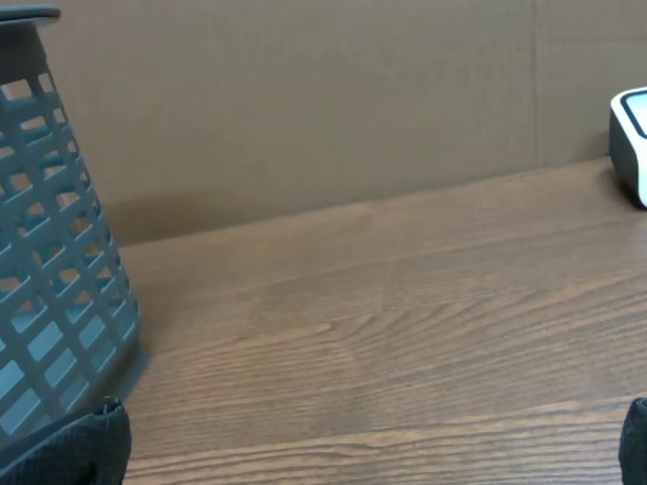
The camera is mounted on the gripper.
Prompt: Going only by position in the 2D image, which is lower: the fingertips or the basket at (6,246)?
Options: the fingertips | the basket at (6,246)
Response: the fingertips

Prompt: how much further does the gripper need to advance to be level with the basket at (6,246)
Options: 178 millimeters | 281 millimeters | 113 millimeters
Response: 178 millimeters

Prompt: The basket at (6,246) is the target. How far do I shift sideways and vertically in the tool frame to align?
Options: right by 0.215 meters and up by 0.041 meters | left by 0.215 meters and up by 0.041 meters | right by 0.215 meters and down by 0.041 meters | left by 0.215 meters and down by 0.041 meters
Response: left by 0.215 meters and down by 0.041 meters

